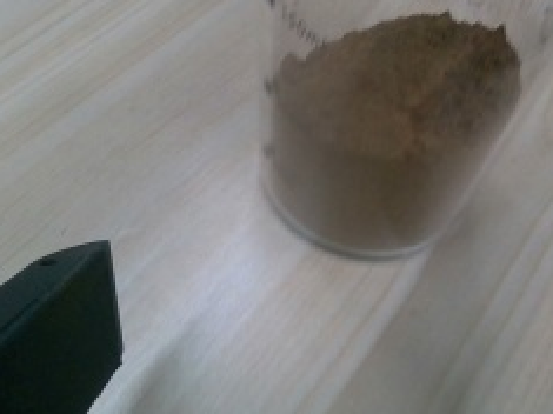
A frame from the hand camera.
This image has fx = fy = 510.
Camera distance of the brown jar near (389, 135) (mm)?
125 millimeters.
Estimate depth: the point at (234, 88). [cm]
20.4 centimeters.
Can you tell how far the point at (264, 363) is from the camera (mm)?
147 millimeters.
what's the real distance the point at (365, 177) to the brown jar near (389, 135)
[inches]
0.6 inches.
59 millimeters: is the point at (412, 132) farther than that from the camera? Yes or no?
Yes.
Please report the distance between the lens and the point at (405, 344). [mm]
151 millimeters.
